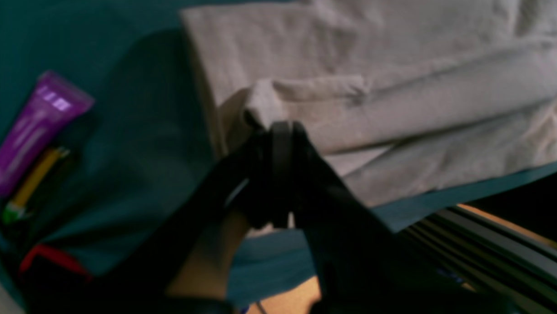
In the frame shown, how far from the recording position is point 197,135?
151 mm

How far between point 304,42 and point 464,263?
1.017ft

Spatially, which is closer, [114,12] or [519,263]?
[114,12]

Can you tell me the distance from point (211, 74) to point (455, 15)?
0.166 meters

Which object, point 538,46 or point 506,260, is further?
point 506,260

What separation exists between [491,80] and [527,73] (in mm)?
34

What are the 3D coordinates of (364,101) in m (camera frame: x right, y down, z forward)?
(0.055, -0.035, 0.158)

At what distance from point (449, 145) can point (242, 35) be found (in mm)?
173

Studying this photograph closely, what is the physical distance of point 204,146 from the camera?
0.153 meters

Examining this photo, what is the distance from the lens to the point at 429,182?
0.638 feet

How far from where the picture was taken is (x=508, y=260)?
24.0cm

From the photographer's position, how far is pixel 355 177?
0.176m

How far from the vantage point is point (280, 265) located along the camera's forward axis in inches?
7.17

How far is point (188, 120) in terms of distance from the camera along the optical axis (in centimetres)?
14.7

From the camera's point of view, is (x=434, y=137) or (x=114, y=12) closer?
(x=114, y=12)

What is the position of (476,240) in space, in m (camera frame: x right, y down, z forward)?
(0.221, 0.093, 0.272)

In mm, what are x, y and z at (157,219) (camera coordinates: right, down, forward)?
(-77, 40, 156)

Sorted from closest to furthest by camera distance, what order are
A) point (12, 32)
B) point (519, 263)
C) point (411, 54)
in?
point (12, 32) < point (411, 54) < point (519, 263)

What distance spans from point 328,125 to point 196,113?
0.080 metres

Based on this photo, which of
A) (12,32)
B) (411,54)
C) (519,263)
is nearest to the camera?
(12,32)

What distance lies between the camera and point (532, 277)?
22.0 centimetres

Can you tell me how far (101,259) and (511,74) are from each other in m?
0.309

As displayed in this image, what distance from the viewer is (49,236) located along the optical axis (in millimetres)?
144
